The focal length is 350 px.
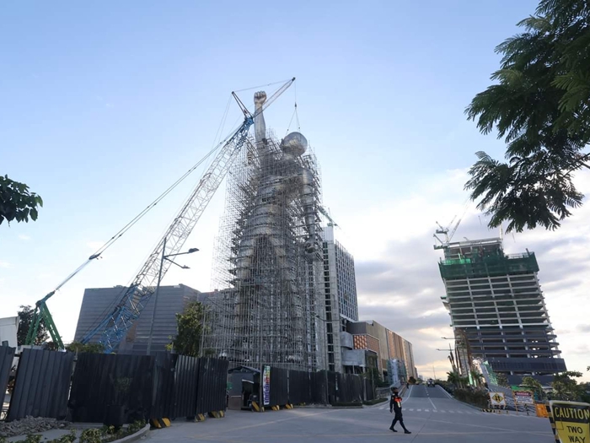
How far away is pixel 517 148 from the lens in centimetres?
862

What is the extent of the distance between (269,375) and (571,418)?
63.1 ft

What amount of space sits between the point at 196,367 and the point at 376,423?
9.35 m

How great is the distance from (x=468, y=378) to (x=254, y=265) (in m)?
52.7

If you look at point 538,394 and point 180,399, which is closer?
point 180,399

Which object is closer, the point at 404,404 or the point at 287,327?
the point at 404,404

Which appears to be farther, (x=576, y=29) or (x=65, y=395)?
(x=65, y=395)

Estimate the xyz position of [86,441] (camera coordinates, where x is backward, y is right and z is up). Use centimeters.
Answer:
(-951, -561, -591)

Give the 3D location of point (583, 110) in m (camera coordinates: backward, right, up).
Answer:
(-5.48, 4.45, 1.72)

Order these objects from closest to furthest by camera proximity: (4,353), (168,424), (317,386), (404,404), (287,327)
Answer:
1. (4,353)
2. (168,424)
3. (317,386)
4. (404,404)
5. (287,327)

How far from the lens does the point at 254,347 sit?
48.8 metres

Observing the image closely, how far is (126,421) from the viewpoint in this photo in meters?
13.8

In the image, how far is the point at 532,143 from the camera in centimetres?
842

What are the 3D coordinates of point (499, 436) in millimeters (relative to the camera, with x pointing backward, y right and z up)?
(-12834, 7377, -7768)

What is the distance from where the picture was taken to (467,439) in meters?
12.3

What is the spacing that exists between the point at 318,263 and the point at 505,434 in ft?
173

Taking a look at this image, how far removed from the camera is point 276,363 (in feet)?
154

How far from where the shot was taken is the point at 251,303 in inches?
2042

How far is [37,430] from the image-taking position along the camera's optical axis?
12.1 m

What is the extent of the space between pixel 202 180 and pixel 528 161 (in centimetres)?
5883

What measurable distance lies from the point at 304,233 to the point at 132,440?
53.7 metres

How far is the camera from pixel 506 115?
712 cm

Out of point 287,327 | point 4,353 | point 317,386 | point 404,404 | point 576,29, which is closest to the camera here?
point 576,29
